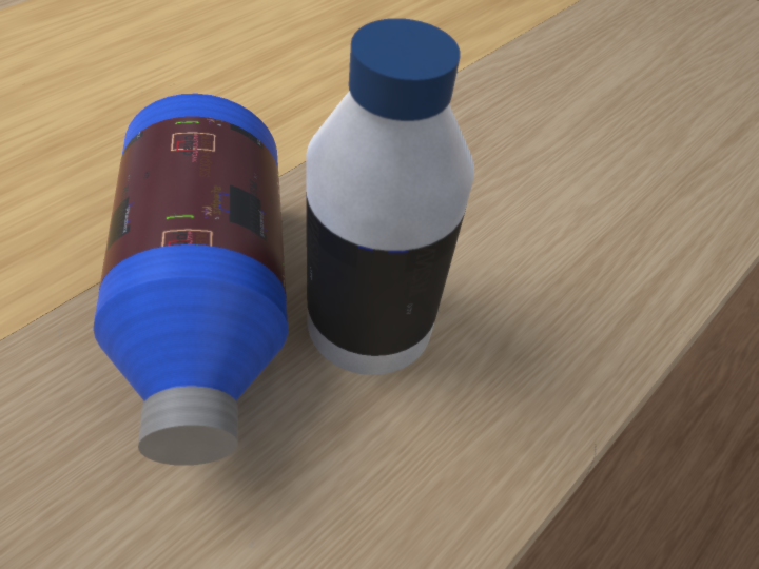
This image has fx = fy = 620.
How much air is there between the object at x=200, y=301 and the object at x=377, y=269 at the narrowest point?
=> Approx. 0.8 cm.
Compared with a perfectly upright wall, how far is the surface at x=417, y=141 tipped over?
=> Approx. 29°.
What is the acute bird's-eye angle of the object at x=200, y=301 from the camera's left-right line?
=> Approx. 82°.
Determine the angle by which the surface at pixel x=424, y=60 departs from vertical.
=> Approx. 90°.
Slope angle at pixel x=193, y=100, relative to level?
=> Approx. 0°.
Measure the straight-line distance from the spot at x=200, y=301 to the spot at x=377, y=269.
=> Approx. 5.7 cm.
